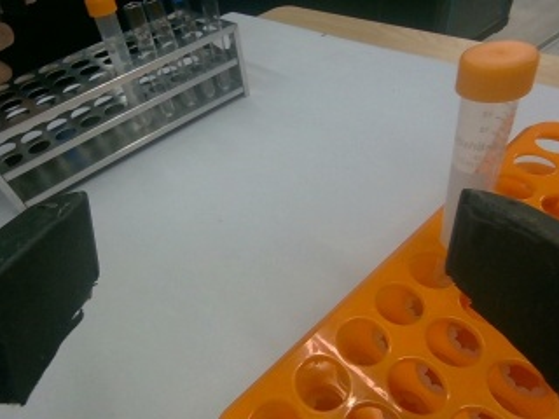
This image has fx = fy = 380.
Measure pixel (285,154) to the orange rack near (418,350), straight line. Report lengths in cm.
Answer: ~20.5 centimetres
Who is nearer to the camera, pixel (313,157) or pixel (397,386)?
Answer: Pixel (397,386)
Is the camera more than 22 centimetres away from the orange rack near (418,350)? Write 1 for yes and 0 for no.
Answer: 0
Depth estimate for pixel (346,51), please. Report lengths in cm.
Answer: ~44.1 centimetres
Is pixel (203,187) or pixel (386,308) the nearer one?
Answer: Pixel (386,308)
